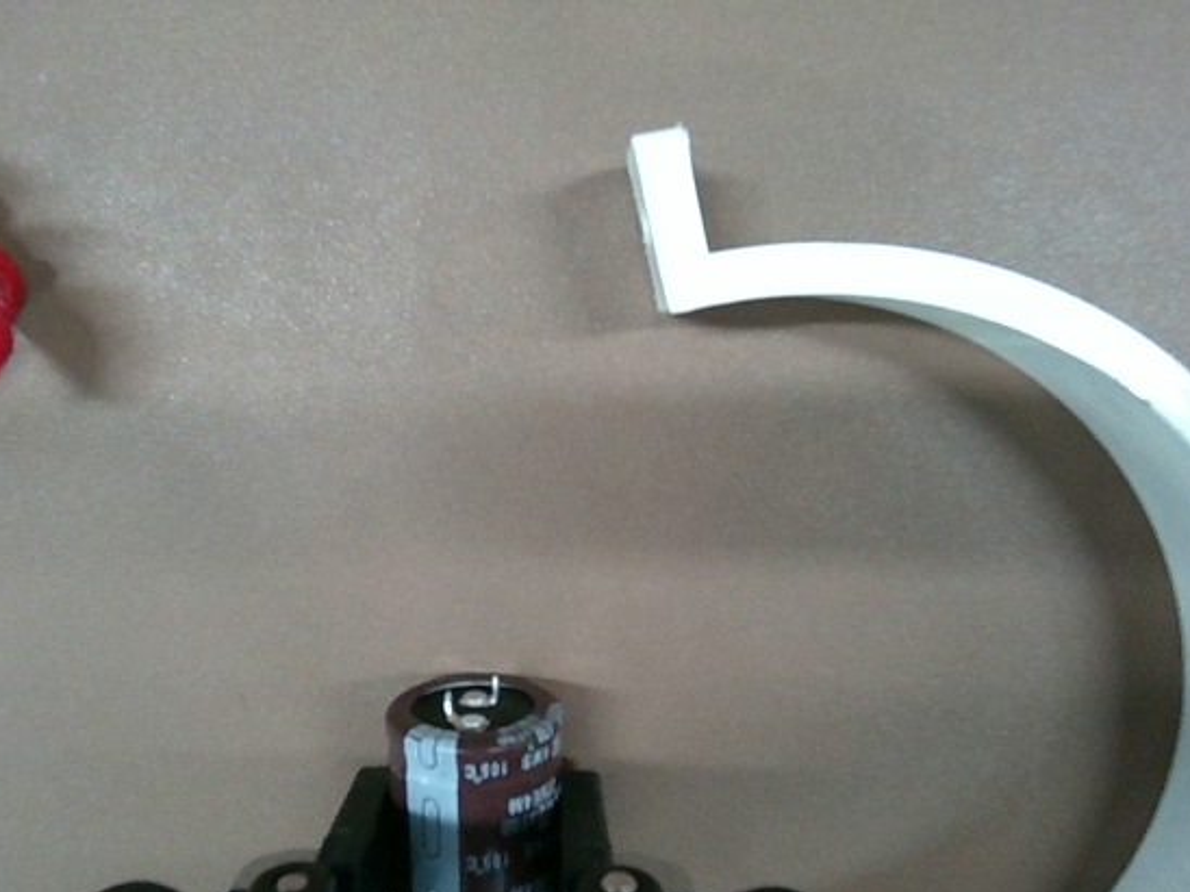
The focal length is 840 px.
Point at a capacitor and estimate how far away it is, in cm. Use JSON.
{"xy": [474, 738], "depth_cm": 13.1}
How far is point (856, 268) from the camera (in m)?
0.12
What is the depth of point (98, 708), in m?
0.17
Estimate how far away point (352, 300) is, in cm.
14.9
